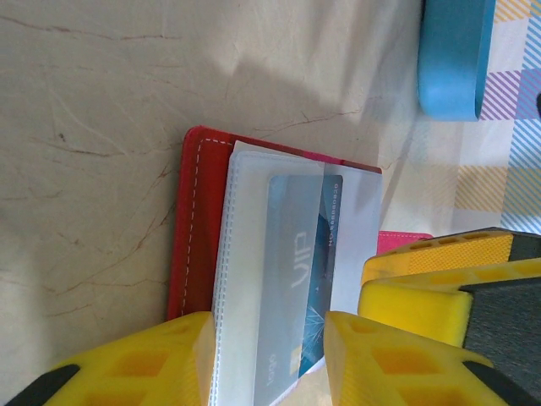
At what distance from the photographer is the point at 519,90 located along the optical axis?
0.603m

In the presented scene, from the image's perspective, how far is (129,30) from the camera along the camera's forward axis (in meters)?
0.072

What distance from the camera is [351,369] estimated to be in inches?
2.67

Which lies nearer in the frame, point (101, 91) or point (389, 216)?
point (101, 91)

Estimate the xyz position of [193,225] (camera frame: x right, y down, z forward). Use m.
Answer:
(-0.019, 0.005, 0.085)

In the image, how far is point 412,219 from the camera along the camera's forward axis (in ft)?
1.076

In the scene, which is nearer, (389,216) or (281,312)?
(281,312)

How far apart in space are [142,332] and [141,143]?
44 mm

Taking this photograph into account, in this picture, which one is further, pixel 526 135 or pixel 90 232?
pixel 526 135

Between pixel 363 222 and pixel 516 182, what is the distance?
2.002 feet

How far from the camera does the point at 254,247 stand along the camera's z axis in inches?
4.01

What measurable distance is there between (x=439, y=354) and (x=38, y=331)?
80mm

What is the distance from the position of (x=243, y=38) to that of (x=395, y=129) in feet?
0.576

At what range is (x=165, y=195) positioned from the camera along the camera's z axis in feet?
0.280

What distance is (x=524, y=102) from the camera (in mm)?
600

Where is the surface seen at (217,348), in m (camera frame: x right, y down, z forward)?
(-0.014, 0.042, 0.097)

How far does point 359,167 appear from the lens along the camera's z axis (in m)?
0.171
